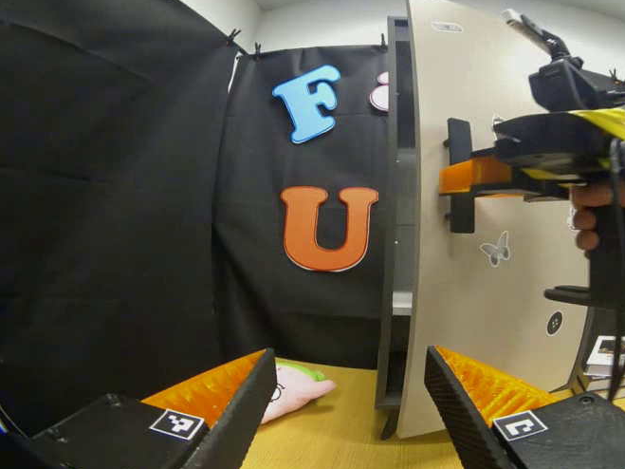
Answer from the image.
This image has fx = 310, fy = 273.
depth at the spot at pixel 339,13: 125 centimeters.
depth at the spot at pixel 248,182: 95 centimeters.
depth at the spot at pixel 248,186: 95 centimeters.
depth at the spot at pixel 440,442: 40 centimeters.
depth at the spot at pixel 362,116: 88 centimeters.
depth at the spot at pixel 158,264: 79 centimeters.
